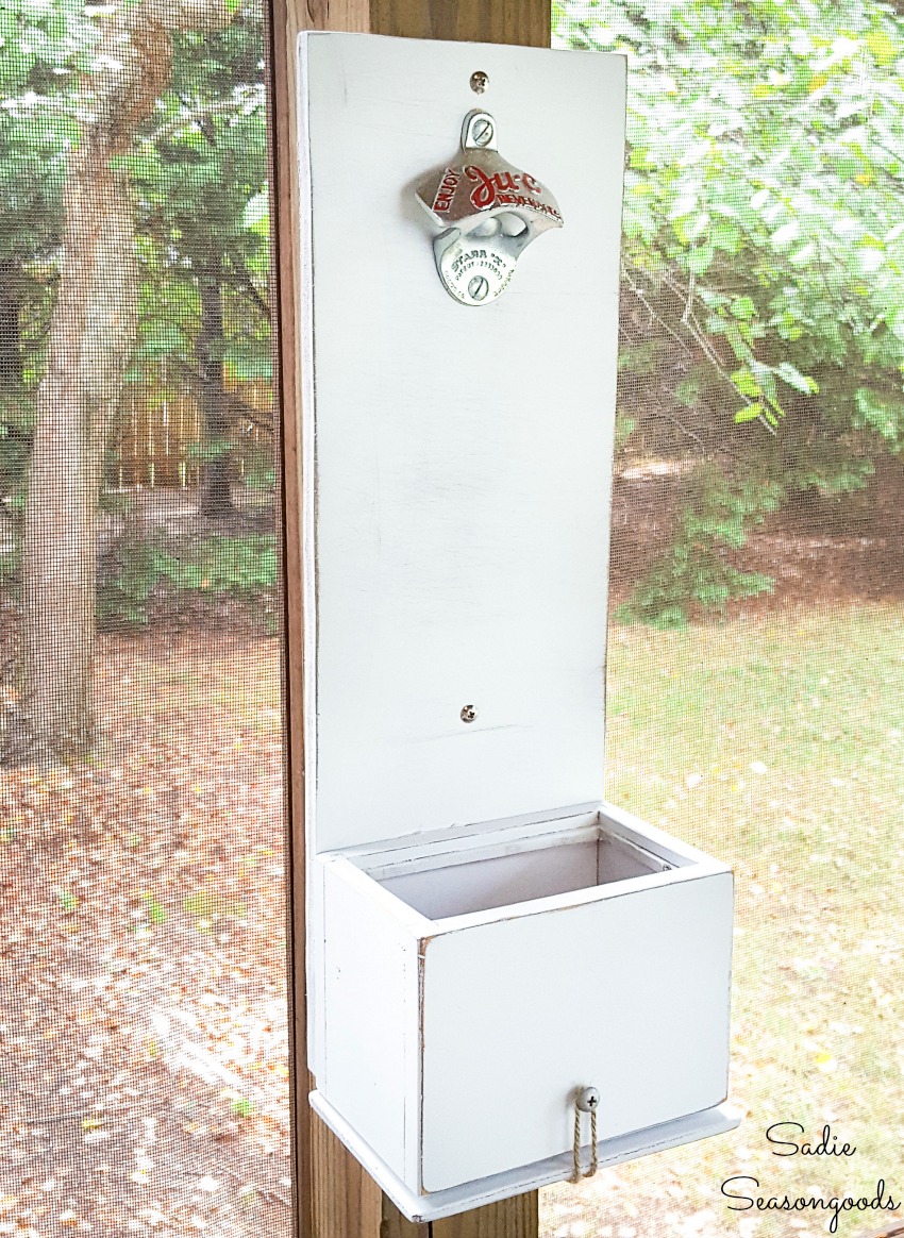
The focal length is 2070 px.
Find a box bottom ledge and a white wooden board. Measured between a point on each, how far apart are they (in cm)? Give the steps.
Box bottom ledge: pixel (521, 1174), depth ≈ 83.9 cm
White wooden board: pixel (454, 442), depth ≈ 87.3 cm
Offset in the image plane ≈ 30.0 cm
Depth offset = 87.3 − 83.9 = 3.4 cm
Straight-line distance = √(offset in the image plane² + depth offset²) = √(30.0² + 3.4²) = 30.2 cm
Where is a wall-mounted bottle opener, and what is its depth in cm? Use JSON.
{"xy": [484, 216], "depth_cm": 83.2}
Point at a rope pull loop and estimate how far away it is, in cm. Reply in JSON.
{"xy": [586, 1107], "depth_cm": 84.4}
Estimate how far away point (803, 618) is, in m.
1.06
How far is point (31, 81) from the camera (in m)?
0.81
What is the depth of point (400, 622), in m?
0.88
